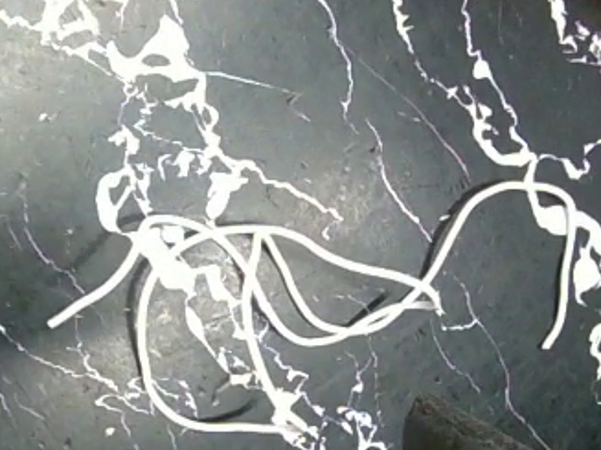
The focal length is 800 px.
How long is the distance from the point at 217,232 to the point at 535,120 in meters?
0.137

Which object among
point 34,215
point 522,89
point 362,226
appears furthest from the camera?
point 522,89

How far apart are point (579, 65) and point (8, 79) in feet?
0.725

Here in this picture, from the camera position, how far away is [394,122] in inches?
12.15

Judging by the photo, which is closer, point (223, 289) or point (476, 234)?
point (223, 289)

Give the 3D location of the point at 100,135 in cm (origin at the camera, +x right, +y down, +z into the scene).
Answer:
(-6.8, -3.0, 26.7)

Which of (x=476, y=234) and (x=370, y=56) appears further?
(x=476, y=234)

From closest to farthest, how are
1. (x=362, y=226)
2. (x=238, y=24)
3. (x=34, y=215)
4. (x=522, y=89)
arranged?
(x=34, y=215) < (x=238, y=24) < (x=362, y=226) < (x=522, y=89)

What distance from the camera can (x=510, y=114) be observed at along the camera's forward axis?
328 mm

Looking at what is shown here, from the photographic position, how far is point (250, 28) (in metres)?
0.285

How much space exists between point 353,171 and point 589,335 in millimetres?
130

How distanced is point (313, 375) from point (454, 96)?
119 mm

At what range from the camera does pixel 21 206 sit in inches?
10.14

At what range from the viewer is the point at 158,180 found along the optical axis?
27.5 centimetres

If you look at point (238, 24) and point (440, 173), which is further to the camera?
point (440, 173)

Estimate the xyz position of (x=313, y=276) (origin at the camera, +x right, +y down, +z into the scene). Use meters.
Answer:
(0.004, 0.020, 0.300)

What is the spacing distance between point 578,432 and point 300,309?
14.3 cm

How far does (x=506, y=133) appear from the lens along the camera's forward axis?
32.8 cm

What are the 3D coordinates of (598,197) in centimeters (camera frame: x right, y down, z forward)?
(12.0, -1.0, 34.6)

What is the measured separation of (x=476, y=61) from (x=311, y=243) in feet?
0.340

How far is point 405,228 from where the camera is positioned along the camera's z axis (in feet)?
1.028

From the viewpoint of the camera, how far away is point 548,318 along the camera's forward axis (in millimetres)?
341

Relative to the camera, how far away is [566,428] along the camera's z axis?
0.349 meters
